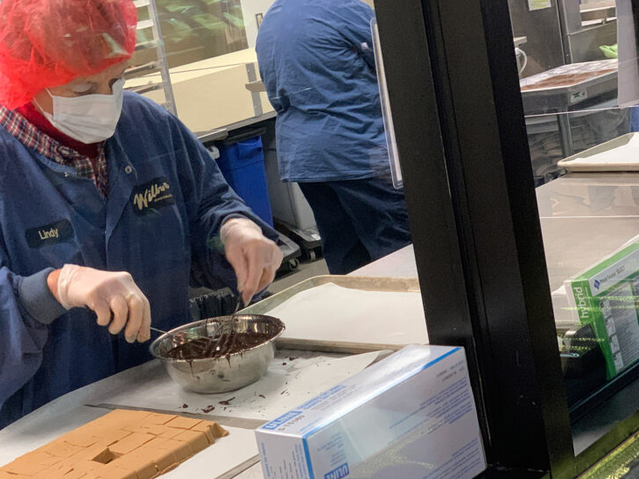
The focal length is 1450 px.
What's the depth to the melted chocolate in bowl at (216, 345)?
=> 8.9 feet
depth from camera for the stainless steel mixing bowl at (224, 365)
=> 8.5 feet
At what distance from the camera does the tray of brown fudge squares at (101, 460) appear?
=> 7.8 feet
Depth of point (500, 174) from the viewer?
=> 7.1 feet
what depth is point (466, 218) at
=> 7.3 feet
Order point (481, 284) and point (262, 100) by distance to the camera: which is closest?
=> point (481, 284)
